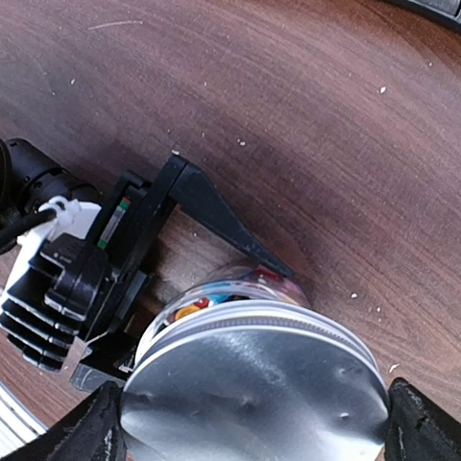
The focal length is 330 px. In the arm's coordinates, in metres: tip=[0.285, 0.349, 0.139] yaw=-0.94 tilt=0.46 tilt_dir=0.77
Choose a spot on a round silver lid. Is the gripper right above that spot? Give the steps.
Round silver lid: at (246, 379)
Spot straight below the gripper: (254, 402)
Gap right in the picture ≈ -0.002 m
Gap up in the picture ≈ 0.015 m
Picture right, in the arm's axes = (cos(yaw), sin(yaw)) = (cos(-0.94), sin(-0.94)) = (0.590, -0.808)
Picture up, in the arm's axes = (-sin(yaw), cos(yaw)) = (0.808, 0.590)
Move = gap right × picture right + gap up × picture up = -0.002 × (0.590, -0.808) + 0.015 × (0.808, 0.590) = (0.011, 0.010) m
Goal = tip + move = (0.285, 0.349) + (0.011, 0.010) = (0.296, 0.359) m
Length of the move = √(0.011² + 0.010²) = 0.015 m
Lined up (within 0.02 m)? 0.015 < 0.02, so yes
